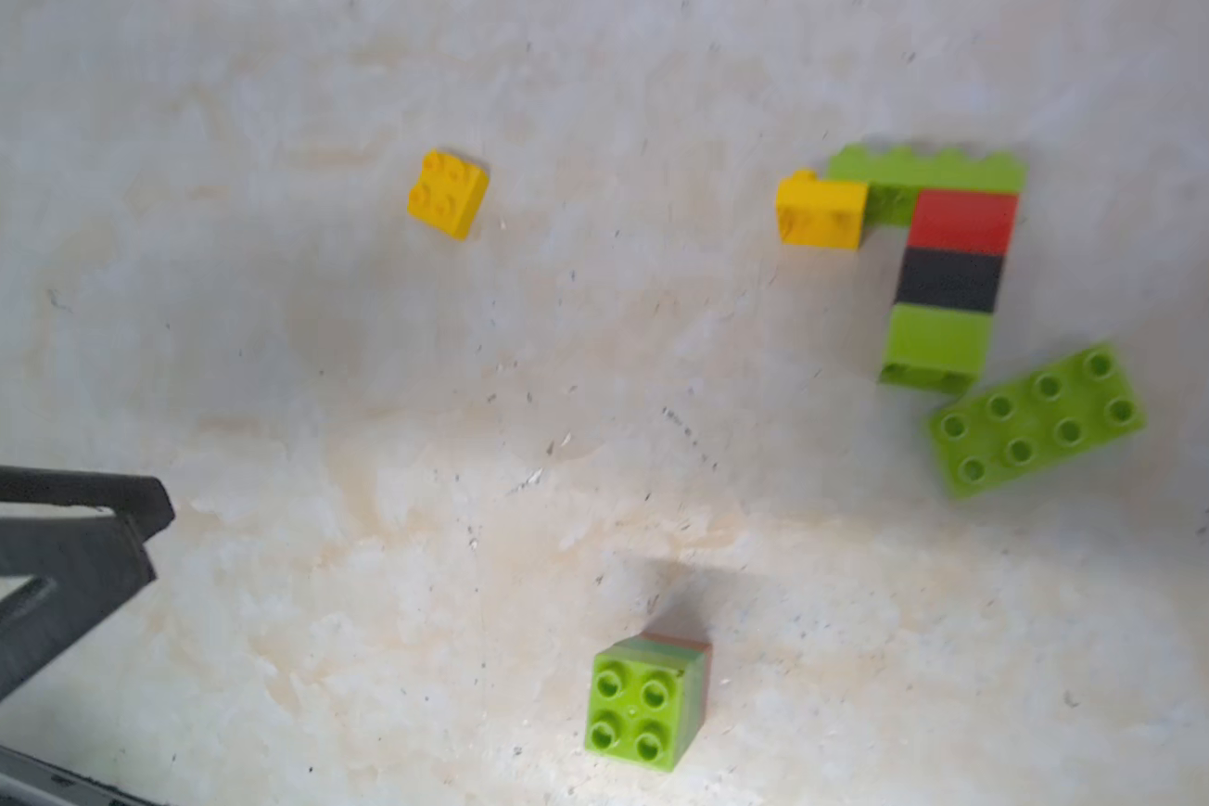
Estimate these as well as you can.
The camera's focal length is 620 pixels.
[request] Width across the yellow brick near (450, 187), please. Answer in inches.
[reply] 1.3 inches.
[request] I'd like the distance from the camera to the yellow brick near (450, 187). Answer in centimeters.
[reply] 29.8 centimeters.
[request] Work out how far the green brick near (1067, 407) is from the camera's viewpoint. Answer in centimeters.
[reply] 21.7 centimeters.
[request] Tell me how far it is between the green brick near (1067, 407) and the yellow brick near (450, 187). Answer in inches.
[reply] 10.8 inches.
